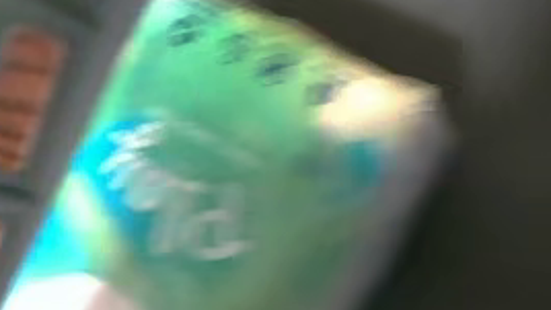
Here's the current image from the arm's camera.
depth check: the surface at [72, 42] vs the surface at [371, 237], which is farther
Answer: the surface at [72, 42]
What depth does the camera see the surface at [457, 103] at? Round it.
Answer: 11 centimeters
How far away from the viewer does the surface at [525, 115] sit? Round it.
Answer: 11 centimeters
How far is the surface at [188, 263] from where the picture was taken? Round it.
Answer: 10 centimeters
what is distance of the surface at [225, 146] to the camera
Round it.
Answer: 10 centimeters
